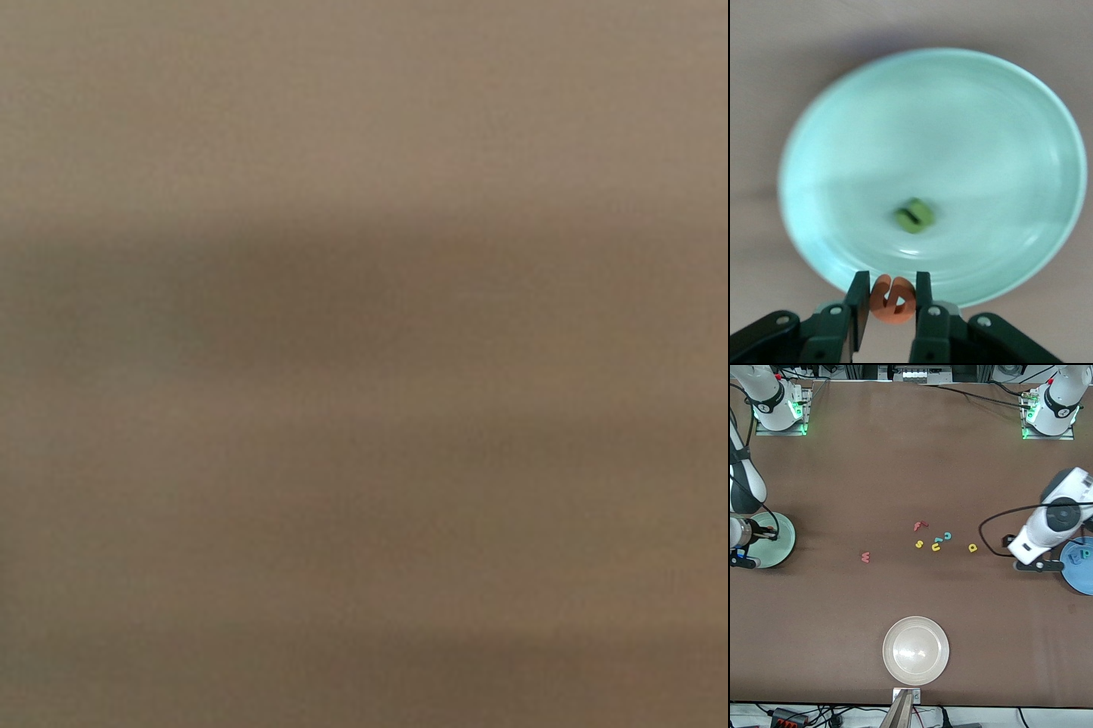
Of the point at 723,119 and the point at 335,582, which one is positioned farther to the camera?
the point at 335,582

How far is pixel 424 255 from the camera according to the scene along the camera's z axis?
24.0cm

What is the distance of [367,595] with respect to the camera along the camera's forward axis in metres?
0.257

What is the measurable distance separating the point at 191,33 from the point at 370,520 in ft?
0.329

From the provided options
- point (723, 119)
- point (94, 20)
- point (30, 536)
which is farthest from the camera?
point (30, 536)

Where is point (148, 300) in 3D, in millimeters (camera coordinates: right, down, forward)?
(-42, -12, 255)

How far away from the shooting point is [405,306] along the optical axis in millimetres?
243

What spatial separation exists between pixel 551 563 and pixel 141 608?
0.089 m

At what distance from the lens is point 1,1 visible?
0.817ft

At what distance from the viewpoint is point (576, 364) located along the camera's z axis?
0.237 m

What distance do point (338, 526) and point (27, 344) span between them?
0.073m

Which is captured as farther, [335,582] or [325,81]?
[335,582]

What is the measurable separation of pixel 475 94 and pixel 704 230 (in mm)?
50

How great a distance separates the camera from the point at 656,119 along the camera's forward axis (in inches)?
8.83

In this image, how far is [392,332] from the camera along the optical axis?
244mm

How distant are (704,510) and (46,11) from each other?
0.521 ft

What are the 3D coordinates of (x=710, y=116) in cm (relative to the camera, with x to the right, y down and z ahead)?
(6.4, -4.6, 22.2)

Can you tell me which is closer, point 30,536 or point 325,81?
point 325,81

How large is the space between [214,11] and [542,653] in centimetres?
14.2

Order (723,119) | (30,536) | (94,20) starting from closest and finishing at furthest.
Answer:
(723,119)
(94,20)
(30,536)

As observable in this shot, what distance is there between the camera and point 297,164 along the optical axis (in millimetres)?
242

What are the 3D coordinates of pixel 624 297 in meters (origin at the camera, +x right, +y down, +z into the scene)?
(0.050, -0.013, 0.232)

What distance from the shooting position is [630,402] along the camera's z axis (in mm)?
236
